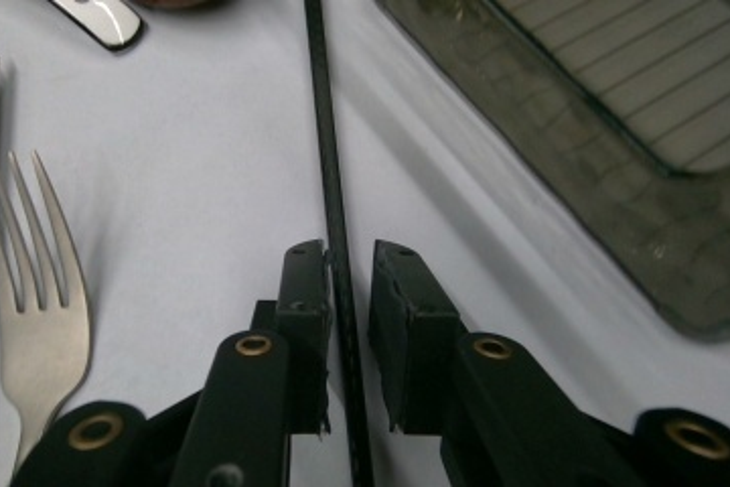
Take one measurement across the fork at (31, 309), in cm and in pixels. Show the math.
Physical span ~ 2.3 cm
Endpoints: (1, 314), (85, 301)
Span in pixels = sqrt((85 - 1)**2 + (314 - 301)**2) = 85 px
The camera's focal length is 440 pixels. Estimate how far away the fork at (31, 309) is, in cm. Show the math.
Distance from the camera = focal length * physical span / span in pixels = 440 * 2.3 / 85 = 11.9 cm
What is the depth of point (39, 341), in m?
0.11
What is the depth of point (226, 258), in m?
0.12
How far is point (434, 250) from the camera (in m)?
0.12
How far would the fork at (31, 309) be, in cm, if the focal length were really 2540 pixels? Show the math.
Distance from the camera = focal length * physical span / span in pixels = 2540 * 2.3 / 85 = 68.7 cm
